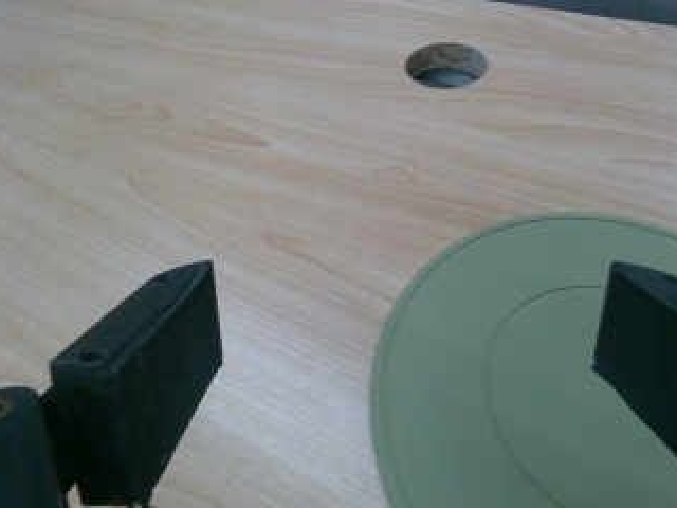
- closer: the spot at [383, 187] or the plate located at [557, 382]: the plate located at [557, 382]
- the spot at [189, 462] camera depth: 0.158 m
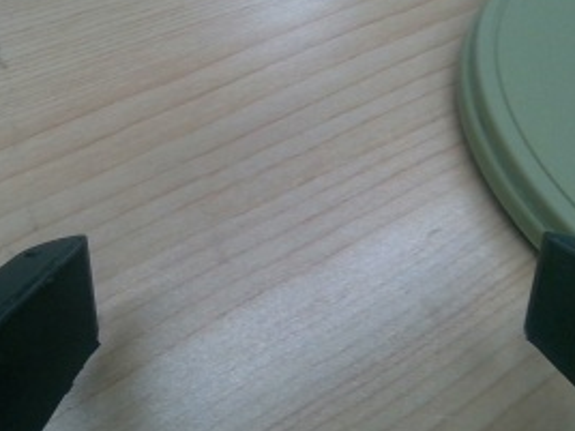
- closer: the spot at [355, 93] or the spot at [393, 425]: the spot at [393, 425]
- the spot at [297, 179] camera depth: 0.131 m
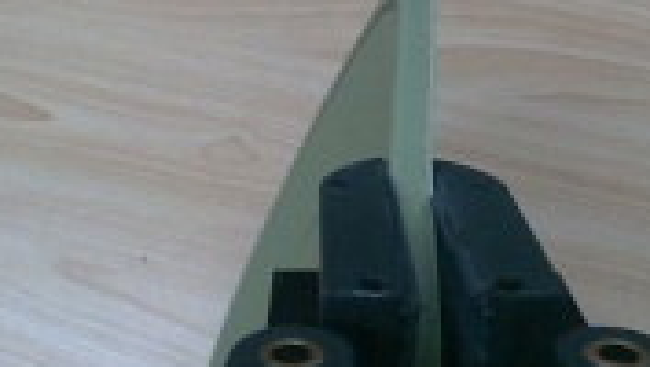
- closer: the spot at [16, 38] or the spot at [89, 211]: the spot at [89, 211]
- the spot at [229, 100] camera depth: 0.293 m
